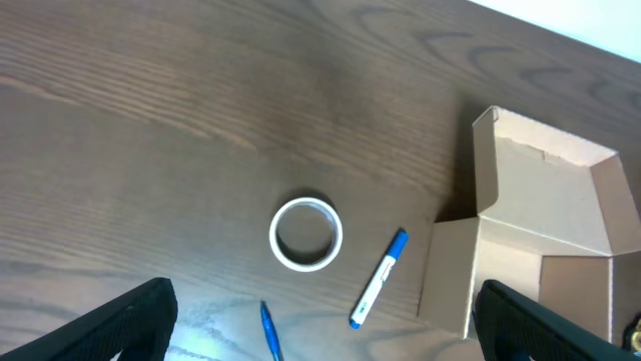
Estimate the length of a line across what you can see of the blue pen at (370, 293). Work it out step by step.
Physical span ≈ 14.1 cm
Opposite edges: (352, 327), (404, 231)
Span in pixels = √((404 - 352)² + (327 - 231)²) = 109 px
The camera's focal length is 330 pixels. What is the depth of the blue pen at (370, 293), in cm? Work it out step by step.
Depth = focal length × physical span / span in pixels = 330 × 14.1 / 109 = 42.7 cm
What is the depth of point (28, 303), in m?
0.353
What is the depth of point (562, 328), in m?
0.065
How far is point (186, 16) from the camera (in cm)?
44.7
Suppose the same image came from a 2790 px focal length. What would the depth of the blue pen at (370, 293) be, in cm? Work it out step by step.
Depth = focal length × physical span / span in pixels = 2790 × 14.1 / 109 = 360.9 cm
